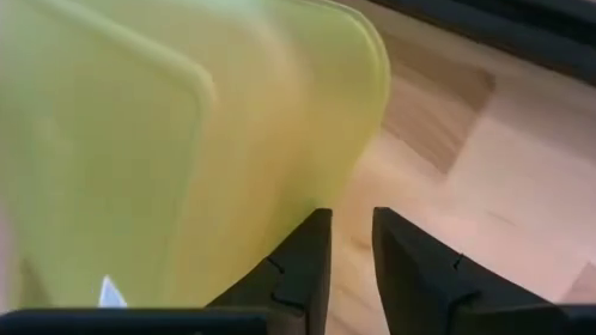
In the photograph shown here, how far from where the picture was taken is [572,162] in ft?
0.45

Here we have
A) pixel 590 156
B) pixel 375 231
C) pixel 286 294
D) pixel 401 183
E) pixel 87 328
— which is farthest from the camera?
pixel 401 183

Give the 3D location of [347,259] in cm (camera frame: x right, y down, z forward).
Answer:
(2.4, 4.4, 18.8)

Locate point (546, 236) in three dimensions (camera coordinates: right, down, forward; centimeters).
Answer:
(9.6, 2.6, 14.3)

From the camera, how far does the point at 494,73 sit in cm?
14.6

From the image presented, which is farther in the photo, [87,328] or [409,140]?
[409,140]

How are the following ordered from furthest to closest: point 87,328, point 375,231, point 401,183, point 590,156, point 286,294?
1. point 401,183
2. point 590,156
3. point 375,231
4. point 286,294
5. point 87,328

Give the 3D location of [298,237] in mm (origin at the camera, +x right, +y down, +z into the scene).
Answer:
(0, 15, 84)

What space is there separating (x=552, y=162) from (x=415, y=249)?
9.6cm

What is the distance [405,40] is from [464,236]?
8.7 centimetres

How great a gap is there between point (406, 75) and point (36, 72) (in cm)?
19.4

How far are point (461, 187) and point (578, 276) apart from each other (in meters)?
0.05

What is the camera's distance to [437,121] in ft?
0.52

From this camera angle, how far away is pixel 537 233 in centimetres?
14.5

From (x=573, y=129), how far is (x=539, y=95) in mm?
17

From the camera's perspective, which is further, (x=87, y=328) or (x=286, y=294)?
(x=286, y=294)

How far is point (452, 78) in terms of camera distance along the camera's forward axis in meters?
0.15

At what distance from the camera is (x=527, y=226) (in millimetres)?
146

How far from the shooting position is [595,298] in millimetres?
136

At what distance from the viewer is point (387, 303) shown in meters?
0.09

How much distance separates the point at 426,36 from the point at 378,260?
106 millimetres

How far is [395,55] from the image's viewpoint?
0.17 meters

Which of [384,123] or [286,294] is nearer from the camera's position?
[286,294]
